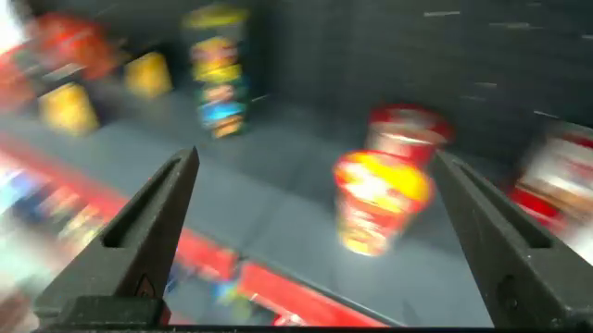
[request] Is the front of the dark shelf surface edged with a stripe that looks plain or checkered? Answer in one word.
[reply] Plain
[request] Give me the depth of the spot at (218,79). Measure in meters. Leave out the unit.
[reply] 0.489
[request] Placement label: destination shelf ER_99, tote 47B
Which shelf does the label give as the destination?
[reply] Shelf ER_99
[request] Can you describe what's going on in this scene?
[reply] A dark two-fingered gripper is pointed at a dark shelf with a red front edge, where a few colorful packaged items stand. A red and yellow cup-shaped container sits between the fingers, with another red item just behind it. The picture is blurry, and more colorful goods appear around the edges.
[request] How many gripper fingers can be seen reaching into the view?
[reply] Two gripper fingers are visible.
